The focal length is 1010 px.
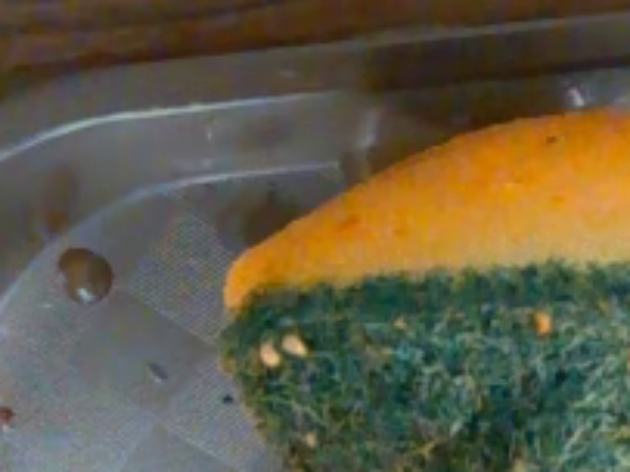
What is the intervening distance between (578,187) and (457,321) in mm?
14

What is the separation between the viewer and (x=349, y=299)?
76mm

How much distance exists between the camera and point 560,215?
0.074 m

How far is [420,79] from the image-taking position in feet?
0.380

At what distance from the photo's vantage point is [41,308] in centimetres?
12.9

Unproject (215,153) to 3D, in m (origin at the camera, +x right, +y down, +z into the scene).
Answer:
(-0.010, -0.009, 0.121)

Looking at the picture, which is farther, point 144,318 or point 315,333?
point 144,318

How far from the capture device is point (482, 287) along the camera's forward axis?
0.073 metres

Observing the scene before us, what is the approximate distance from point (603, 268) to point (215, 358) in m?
0.067

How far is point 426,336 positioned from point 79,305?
0.216ft

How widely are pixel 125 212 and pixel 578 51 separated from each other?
5.5cm

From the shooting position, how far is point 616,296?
0.230 ft

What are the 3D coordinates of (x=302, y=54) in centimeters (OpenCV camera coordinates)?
(-0.1, -2.0, 11.7)

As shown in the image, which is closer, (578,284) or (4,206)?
(578,284)

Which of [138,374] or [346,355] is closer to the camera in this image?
[346,355]

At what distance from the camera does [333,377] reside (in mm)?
76

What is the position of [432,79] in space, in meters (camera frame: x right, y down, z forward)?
(0.013, -0.018, 0.116)

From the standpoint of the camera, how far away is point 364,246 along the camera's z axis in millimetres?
78

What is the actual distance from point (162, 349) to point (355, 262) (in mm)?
57

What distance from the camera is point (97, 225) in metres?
0.125
